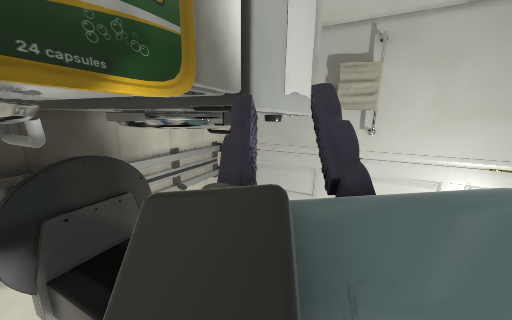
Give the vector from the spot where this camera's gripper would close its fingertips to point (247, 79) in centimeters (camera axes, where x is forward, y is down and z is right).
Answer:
(17.8, -8.7, -1.2)

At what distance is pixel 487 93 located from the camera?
3.579ft

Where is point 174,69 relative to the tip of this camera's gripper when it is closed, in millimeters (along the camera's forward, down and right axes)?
(39, -38, -63)

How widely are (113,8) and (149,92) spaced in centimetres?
4.6

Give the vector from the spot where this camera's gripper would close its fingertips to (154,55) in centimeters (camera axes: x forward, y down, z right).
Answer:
(2.3, -4.0, -7.0)

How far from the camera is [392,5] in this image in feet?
3.600

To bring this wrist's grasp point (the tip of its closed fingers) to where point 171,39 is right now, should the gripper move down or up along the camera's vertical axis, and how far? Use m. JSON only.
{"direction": "up", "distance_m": 0.058}

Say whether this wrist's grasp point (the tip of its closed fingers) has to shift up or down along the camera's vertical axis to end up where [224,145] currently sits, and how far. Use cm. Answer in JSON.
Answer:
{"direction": "down", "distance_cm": 2.5}

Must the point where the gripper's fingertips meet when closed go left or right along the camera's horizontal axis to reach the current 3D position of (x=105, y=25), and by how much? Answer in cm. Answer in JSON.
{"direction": "left", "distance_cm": 8.2}

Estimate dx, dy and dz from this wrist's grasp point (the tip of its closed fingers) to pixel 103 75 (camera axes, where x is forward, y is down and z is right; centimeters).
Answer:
(-0.3, -1.6, -8.5)

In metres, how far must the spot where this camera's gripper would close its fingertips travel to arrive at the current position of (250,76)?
0.198

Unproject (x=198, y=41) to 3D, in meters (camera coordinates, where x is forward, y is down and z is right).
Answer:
(0.185, -0.110, -0.053)

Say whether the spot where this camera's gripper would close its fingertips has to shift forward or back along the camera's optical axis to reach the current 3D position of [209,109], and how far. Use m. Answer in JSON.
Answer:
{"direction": "forward", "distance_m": 0.222}

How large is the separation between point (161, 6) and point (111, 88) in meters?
0.072

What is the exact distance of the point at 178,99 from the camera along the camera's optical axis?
354mm

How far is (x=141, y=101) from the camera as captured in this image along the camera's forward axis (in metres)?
0.394

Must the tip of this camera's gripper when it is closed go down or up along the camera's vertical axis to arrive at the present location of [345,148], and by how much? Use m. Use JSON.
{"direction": "down", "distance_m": 0.027}

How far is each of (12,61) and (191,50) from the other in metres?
0.109

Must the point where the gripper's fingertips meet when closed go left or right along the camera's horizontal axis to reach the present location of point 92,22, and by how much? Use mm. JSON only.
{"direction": "left", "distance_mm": 85}

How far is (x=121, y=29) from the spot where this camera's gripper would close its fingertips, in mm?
91
